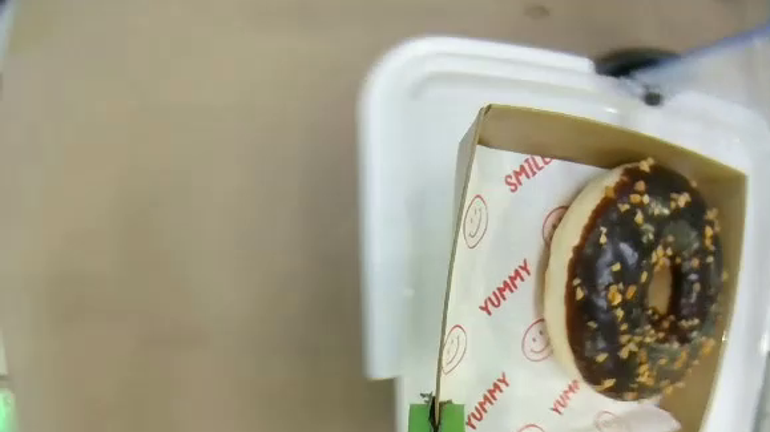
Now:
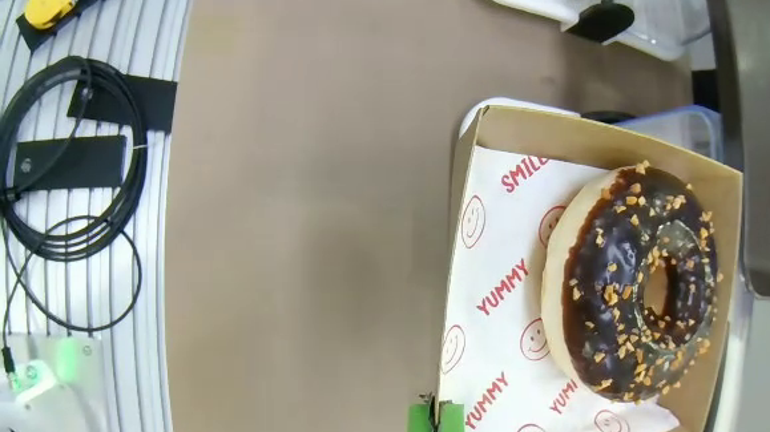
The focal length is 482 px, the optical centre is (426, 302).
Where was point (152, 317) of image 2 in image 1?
hidden
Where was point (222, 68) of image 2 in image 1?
[45, 63]
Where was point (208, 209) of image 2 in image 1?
[28, 258]
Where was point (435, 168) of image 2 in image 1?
[339, 169]
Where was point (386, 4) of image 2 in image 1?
out of view
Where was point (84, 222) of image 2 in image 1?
out of view
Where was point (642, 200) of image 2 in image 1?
moved
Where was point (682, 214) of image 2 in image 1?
moved
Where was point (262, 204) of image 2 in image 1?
[85, 247]
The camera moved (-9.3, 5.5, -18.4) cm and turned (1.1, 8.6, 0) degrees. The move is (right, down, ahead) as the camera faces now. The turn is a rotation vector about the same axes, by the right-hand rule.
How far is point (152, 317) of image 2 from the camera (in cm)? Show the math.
In image 1: hidden, so can't triangulate
Depth by eye ≈ 48.6 cm
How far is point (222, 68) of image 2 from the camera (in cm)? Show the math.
In image 1: (45, 63)
Lens distortion: too large to triangulate
Depth by eye ≈ 35.6 cm
